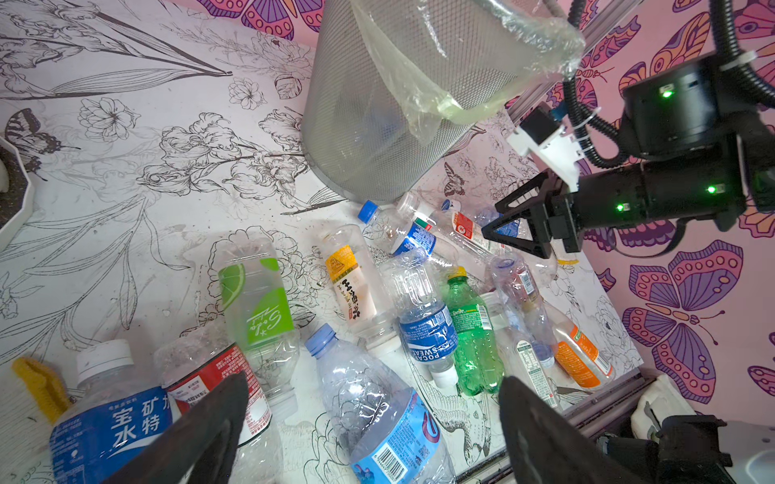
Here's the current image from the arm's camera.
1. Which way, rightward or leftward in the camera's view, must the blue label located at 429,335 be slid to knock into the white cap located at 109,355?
Leftward.
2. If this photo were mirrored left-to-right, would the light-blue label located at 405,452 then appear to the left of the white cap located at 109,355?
Yes.
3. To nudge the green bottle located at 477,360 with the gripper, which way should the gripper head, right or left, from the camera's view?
Right.
